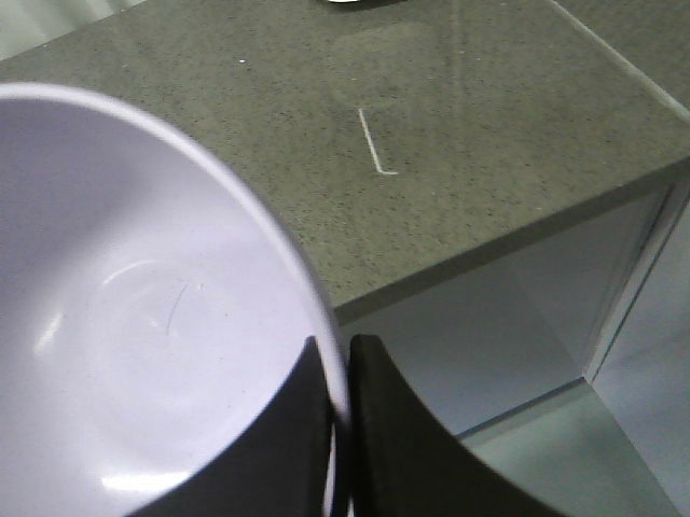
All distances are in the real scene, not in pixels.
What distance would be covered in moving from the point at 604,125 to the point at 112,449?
0.460 m

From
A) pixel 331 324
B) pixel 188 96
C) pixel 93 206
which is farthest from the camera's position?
pixel 188 96

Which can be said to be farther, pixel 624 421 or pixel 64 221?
pixel 624 421

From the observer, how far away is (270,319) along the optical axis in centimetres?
14.1

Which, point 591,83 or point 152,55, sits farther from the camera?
point 152,55

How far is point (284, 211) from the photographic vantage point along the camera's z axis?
1.634 ft

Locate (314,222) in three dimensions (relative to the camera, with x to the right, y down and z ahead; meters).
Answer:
(-0.030, -0.017, 0.483)

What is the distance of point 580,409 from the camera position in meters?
1.136

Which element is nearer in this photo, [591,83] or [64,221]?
[64,221]

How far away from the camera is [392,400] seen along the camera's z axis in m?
0.088

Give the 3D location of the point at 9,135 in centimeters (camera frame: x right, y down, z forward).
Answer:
(-8.0, -2.5, 12.7)

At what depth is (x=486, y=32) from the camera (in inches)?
22.38

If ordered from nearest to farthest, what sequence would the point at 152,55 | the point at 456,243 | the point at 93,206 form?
the point at 93,206 < the point at 456,243 < the point at 152,55

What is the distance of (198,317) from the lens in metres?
0.153

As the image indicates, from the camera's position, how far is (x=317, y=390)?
0.090m

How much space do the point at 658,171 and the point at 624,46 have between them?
14.8cm

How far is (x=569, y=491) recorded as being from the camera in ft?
3.391

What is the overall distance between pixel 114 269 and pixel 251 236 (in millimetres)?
51

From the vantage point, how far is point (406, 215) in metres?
0.463

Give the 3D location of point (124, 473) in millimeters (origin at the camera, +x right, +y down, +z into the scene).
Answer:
(-64, 67, 154)

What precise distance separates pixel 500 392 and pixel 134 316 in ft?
2.944

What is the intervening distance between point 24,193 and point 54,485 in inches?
3.21

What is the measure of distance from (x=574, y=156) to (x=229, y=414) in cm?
40.4
